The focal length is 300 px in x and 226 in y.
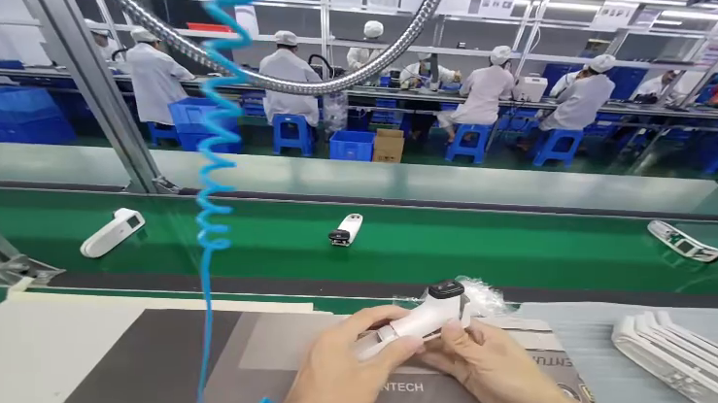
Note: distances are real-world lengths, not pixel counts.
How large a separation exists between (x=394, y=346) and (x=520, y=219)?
528mm

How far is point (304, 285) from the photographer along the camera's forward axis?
41.1cm

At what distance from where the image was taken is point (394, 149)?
3264 mm

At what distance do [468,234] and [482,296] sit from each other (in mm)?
293

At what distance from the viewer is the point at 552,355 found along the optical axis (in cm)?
29.5

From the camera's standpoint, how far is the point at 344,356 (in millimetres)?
209

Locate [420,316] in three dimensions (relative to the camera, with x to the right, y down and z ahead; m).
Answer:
(0.057, 0.140, 0.256)

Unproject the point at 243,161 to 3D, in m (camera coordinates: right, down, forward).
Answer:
(-1.271, -0.545, 3.597)

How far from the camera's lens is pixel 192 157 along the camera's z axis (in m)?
3.333

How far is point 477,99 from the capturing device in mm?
3405

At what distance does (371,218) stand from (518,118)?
16.302 feet

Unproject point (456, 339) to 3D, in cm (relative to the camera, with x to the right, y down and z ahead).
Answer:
(8.5, 15.6, 23.4)

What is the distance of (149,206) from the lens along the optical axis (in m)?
0.688

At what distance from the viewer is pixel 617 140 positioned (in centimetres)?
526.5

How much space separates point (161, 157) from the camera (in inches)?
129.93

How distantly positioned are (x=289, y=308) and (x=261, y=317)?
35 mm
